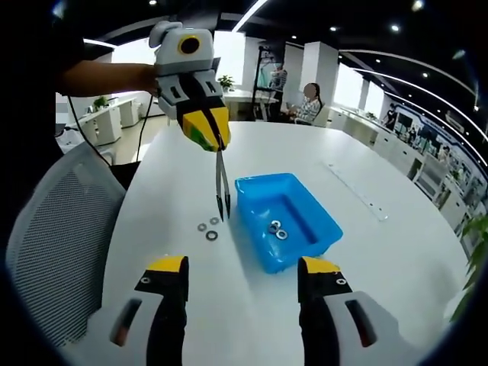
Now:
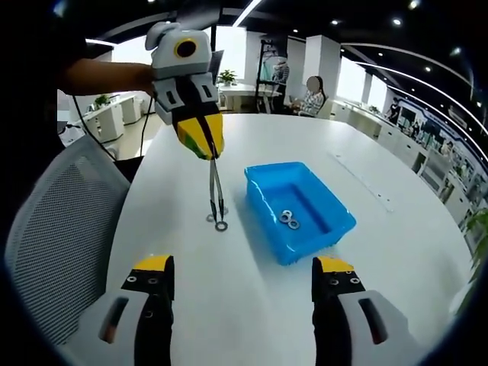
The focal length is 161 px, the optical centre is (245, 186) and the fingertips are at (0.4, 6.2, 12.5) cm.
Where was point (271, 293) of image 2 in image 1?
[258, 301]
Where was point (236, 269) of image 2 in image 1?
[225, 277]
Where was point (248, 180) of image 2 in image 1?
[239, 191]
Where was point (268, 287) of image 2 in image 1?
[255, 296]
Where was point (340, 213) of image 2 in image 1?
[328, 225]
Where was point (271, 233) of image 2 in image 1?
[259, 243]
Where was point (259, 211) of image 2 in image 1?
[248, 222]
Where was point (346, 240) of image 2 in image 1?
[334, 250]
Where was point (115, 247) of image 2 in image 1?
[112, 255]
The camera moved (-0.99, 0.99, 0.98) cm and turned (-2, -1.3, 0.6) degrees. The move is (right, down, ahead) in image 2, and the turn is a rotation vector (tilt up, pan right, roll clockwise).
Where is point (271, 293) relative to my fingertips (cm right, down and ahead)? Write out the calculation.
Same point in image 1: (258, 301)
Lens distortion: too large to triangulate
Estimated depth: about 16.3 cm
Right of the camera: about 3.2 cm
Down from the camera: about 13.0 cm
From the fingertips = (right, down, depth) - fingertips = (3.2, 13.0, 16.3) - (0.4, 6.2, 12.5) = (2.8, 6.8, 3.8) cm
If I closed now, would that point be between the fingertips? no
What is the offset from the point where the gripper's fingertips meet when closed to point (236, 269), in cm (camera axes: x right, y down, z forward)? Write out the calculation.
Same point in image 1: (225, 277)
Lens distortion: too large to triangulate
Estimated depth: about 18.7 cm
Right of the camera: about -1.1 cm
Down from the camera: about 10.7 cm
From the fingertips = (right, down, depth) - fingertips = (-1.1, 10.7, 18.7) - (0.4, 6.2, 12.5) = (-1.5, 4.5, 6.2) cm
If I closed now, would that point be between the fingertips? no
